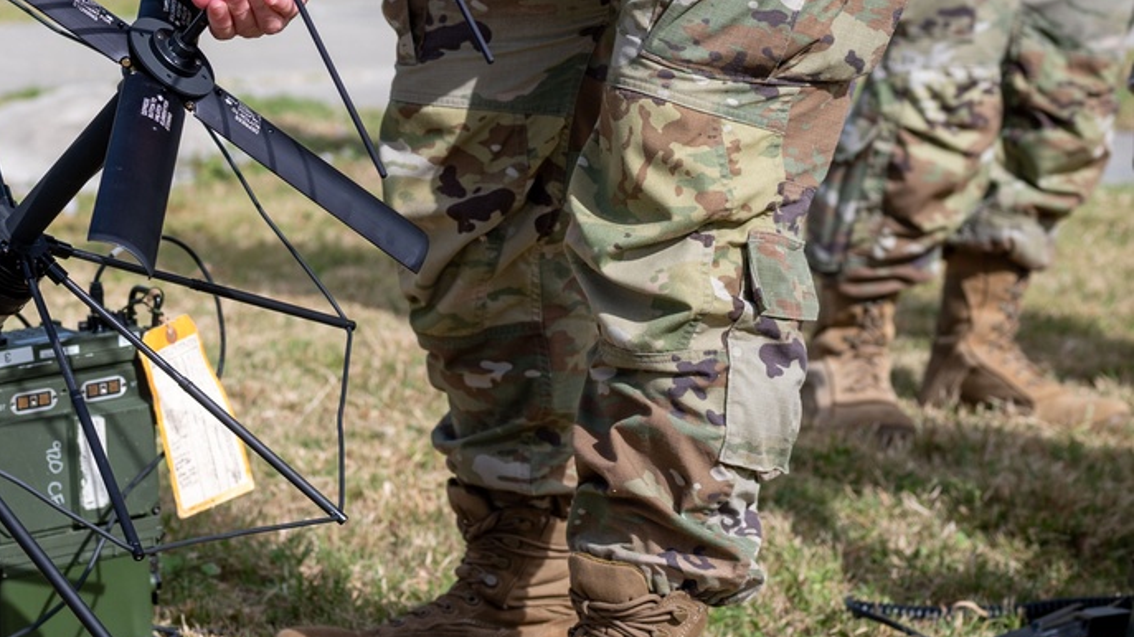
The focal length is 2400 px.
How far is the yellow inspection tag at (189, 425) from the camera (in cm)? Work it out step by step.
Endpoints: (166, 319), (217, 504)
Actual span ~ 25.8 cm
Apparent span = sqrt((217 - 166)**2 + (504 - 319)**2) = 192 px
Distance from the camera = focal length * actual span / apparent span = 2400 * 25.8 / 192 = 322.5 cm
